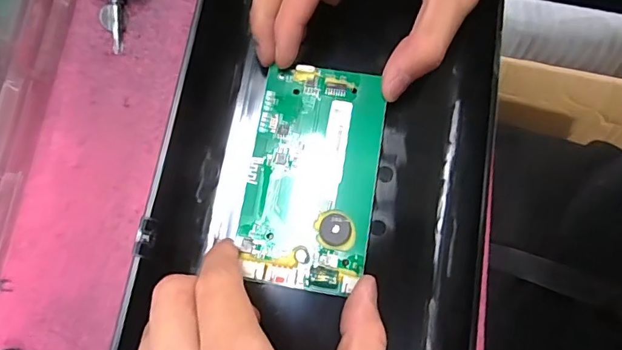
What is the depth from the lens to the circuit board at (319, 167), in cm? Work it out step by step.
Edges: (326, 69), (294, 289)
True size across the line of sight ~ 10.4 cm
Size in pixels = sqrt((326 - 294)**2 + (289 - 69)**2) = 222 px
Focal length ~ 490 px
Distance = focal length * true size / size in pixels = 490 * 10.4 / 222 = 23.0 cm
